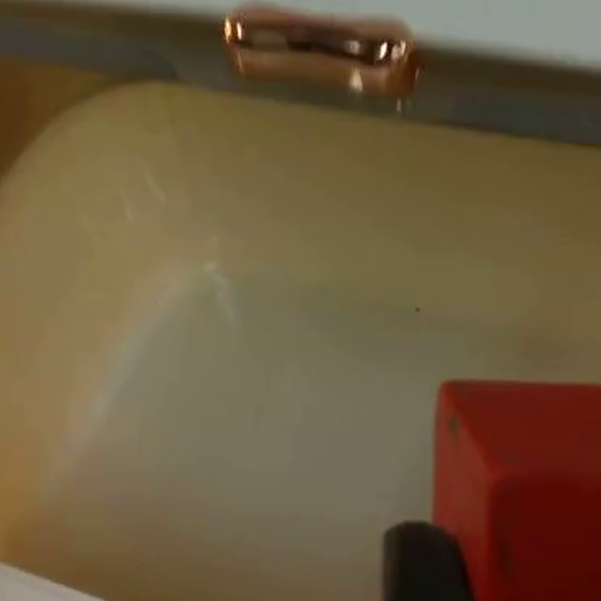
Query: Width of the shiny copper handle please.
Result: 1.5 centimetres
